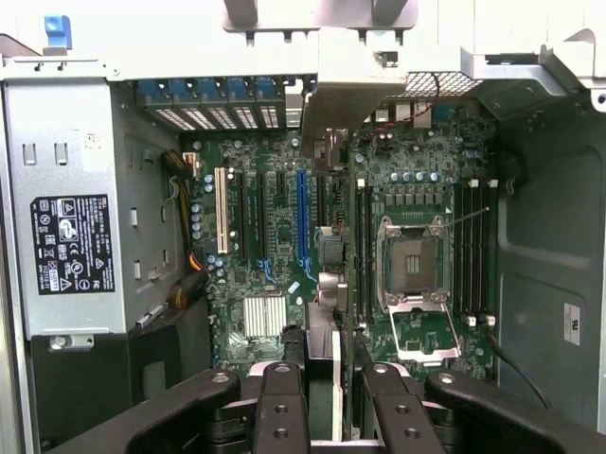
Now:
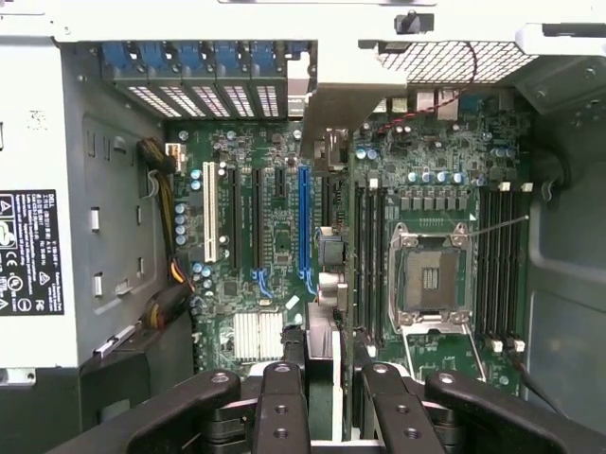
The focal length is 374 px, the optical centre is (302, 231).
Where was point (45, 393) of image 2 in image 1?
[102, 353]
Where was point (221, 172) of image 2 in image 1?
[230, 176]
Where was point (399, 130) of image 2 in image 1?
[382, 136]
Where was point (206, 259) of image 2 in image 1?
[219, 251]
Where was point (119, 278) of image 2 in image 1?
[151, 266]
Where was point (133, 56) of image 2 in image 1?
[161, 86]
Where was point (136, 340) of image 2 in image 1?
[166, 316]
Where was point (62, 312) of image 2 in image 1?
[113, 290]
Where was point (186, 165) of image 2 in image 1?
[199, 171]
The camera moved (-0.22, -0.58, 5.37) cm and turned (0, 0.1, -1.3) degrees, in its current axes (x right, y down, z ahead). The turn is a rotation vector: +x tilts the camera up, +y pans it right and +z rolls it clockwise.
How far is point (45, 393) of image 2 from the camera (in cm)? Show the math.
Match in image 1: (102, 353)
Lens distortion: small
Without the rotation = (102, 353) rotated by (0, -0.1, 1.3) degrees = (98, 349)
Disparity in x = 98 − 45 = 53 px
Pixels from centre = 98 − 302 = -204 px
Depth = (focal length × move right − pixels from centre × move ahead) ÷ disparity = (374 × (-0.22) − (-204) × 5.37) ÷ 53 = (-82.28 − (-1095.48)) ÷ 53 = 1013.2 ÷ 53 = 19.1 cm
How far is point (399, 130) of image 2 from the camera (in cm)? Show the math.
Match in image 1: (382, 136)
Lens distortion: small
Without the rotation = (382, 136) rotated by (0, -0.1, 1.3) degrees = (383, 138)
Disparity in x = 383 − 399 = -16 px
Pixels from centre = 383 − 302 = 81 px
Depth = (focal length × move right − pixels from centre × move ahead) ÷ disparity = (374 × (-0.22) − 81 × 5.37) ÷ (-16) = (-82.28 − 434.97) ÷ (-16) = -517.25 ÷ (-16) = 32.3 cm
